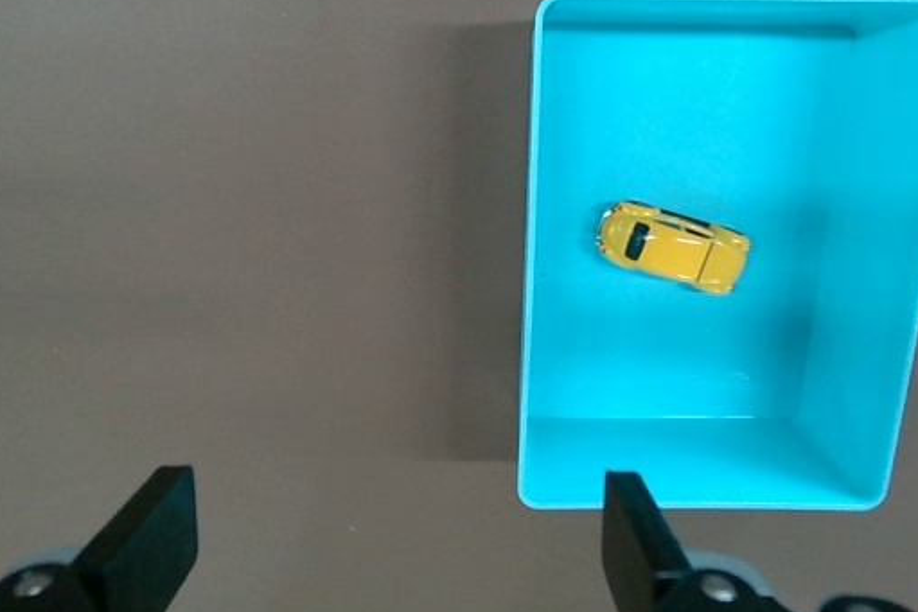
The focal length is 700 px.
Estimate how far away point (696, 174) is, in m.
0.50
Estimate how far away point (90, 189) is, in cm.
50.2
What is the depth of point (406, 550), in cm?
57.1
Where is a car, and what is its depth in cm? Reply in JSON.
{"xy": [669, 244], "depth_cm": 47.5}
